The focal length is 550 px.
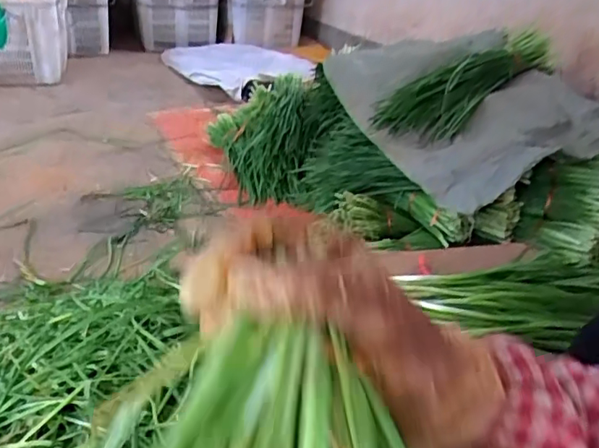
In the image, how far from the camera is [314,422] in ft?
0.62

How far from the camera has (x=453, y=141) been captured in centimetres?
123.8

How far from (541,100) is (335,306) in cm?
123.8

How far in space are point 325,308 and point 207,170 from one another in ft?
4.84

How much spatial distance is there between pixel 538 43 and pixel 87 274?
1.24 m

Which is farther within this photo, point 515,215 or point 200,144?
point 200,144

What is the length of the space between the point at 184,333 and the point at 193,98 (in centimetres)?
152.8

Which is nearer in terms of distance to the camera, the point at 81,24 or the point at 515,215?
the point at 515,215

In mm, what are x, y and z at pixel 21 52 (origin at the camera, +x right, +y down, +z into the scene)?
(-1070, -661, 2122)

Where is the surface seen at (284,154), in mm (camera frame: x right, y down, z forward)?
(-39, -183, 1463)

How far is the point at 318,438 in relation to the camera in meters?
0.18

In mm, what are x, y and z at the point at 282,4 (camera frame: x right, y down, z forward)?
(-80, -1027, 2581)

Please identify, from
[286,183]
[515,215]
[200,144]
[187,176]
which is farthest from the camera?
[200,144]

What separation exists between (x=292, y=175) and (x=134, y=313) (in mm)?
716

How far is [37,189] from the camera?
4.707ft

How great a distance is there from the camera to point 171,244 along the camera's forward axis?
4.165 feet

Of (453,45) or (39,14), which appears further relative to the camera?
(39,14)

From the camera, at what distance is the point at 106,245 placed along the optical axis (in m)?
1.27

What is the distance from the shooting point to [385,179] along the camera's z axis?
1.24 meters

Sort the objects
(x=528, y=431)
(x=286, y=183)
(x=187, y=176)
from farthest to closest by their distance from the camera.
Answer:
(x=187, y=176) → (x=286, y=183) → (x=528, y=431)

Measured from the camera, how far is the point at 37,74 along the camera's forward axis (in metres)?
2.20

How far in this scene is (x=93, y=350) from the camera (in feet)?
2.48

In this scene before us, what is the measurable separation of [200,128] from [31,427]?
134.8 centimetres
